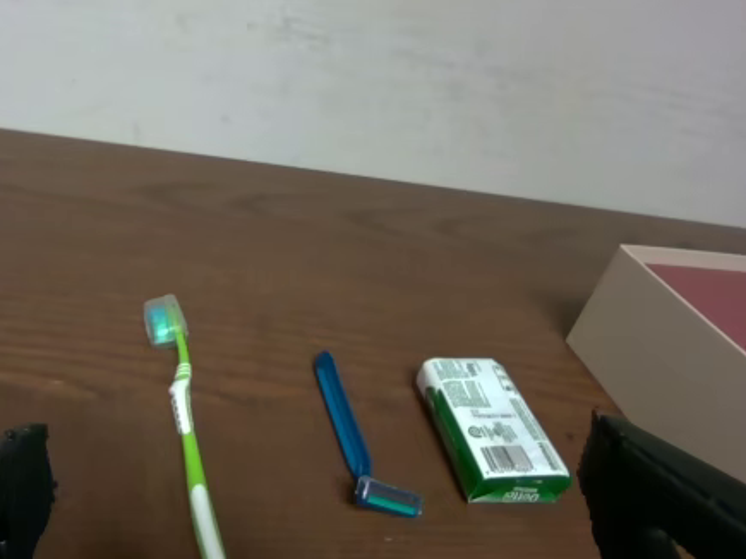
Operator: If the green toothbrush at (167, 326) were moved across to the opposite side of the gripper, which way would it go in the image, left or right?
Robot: Right.
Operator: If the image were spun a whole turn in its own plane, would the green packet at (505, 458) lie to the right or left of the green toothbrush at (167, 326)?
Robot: Right.
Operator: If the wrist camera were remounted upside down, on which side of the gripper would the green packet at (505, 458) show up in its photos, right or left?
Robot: Left.
